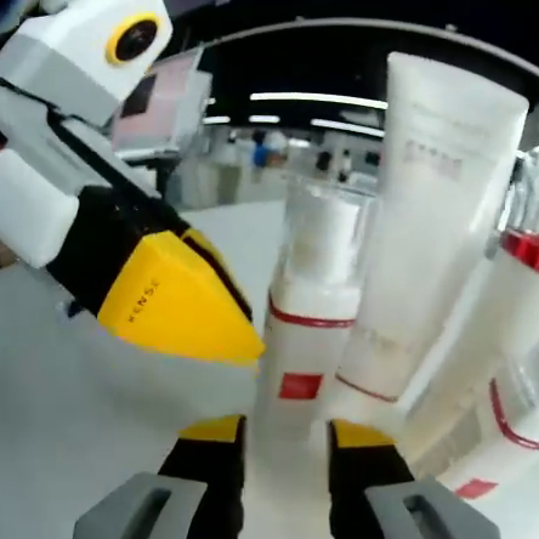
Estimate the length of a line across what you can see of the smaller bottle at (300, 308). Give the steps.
Physical span ≈ 2.7 cm
Endpoints: (268, 302), (354, 319)
Apparent span = √((354 − 268)² + (319 − 302)²) = 88 px
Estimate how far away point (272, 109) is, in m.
3.333
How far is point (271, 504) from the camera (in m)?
0.089
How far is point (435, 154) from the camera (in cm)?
7.1
